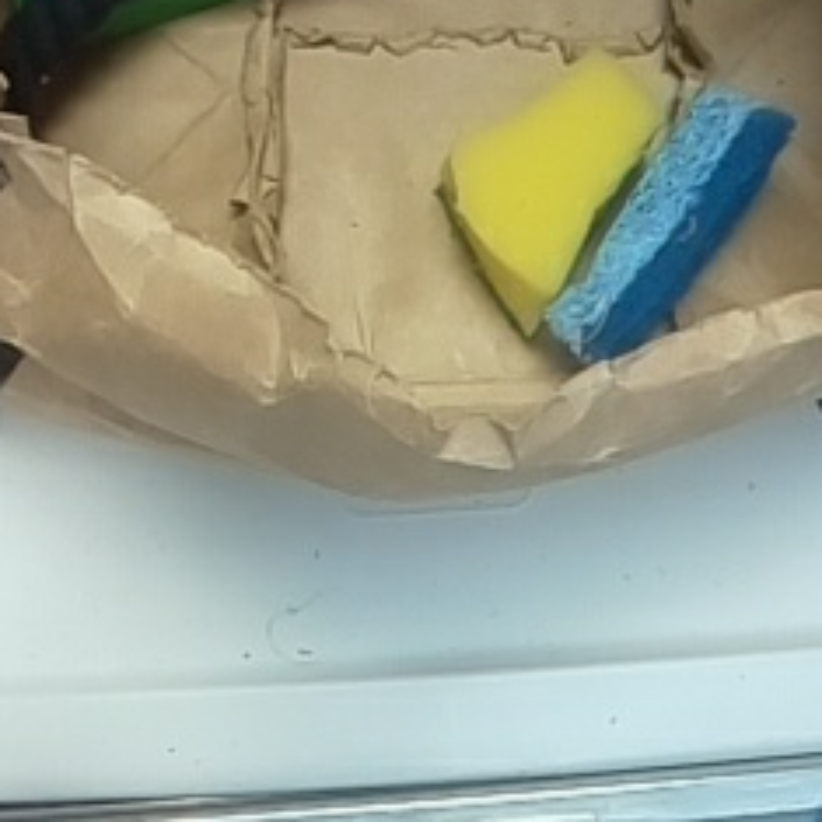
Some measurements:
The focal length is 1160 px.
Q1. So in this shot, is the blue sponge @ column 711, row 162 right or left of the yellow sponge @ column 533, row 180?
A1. right

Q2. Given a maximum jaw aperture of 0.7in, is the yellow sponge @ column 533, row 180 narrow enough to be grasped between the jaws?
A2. no

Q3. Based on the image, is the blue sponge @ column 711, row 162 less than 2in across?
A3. yes

